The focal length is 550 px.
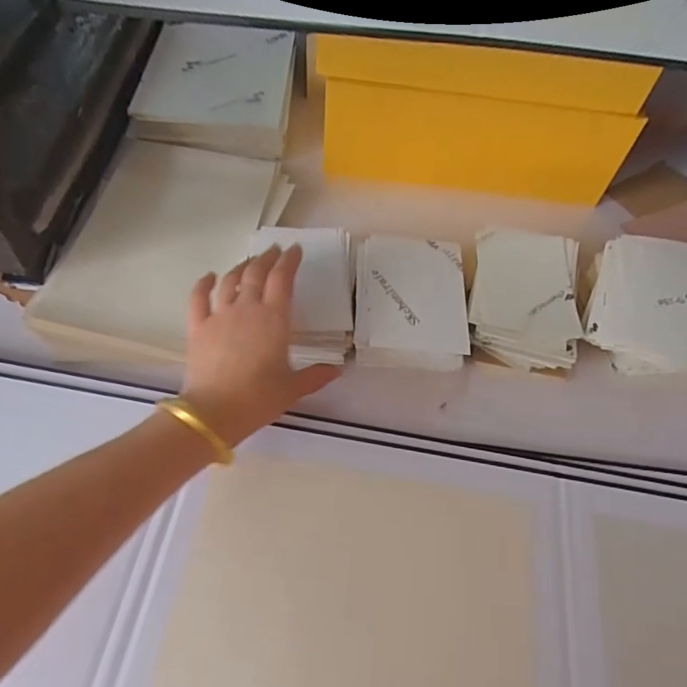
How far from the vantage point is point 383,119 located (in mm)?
555

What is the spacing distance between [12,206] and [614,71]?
0.54 m

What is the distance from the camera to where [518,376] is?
48.2 cm

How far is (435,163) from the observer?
0.58 m

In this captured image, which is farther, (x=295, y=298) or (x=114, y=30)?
(x=114, y=30)

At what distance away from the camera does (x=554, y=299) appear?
0.46 meters

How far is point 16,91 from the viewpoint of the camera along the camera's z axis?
523 millimetres

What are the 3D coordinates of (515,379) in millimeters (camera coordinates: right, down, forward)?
(152, 32, 482)

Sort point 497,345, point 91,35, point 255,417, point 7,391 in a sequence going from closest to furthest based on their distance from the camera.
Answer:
point 255,417
point 497,345
point 7,391
point 91,35

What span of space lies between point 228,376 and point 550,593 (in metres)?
0.26

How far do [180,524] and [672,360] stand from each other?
1.319ft

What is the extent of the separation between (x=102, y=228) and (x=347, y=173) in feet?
0.84

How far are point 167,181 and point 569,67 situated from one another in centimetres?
40.9

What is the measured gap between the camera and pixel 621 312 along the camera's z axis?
46.0 cm

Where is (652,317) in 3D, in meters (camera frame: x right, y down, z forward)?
(0.258, -0.022, 0.456)

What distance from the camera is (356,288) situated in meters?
0.47

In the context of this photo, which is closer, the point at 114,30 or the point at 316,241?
the point at 316,241

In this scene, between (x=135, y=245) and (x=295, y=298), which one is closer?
(x=295, y=298)

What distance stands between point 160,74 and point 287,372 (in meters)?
0.43

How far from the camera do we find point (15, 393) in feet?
1.80

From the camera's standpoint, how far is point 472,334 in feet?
1.48

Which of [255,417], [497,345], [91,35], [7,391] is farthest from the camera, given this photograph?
[91,35]

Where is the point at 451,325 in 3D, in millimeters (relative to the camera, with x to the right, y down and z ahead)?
(88, -15, 444)
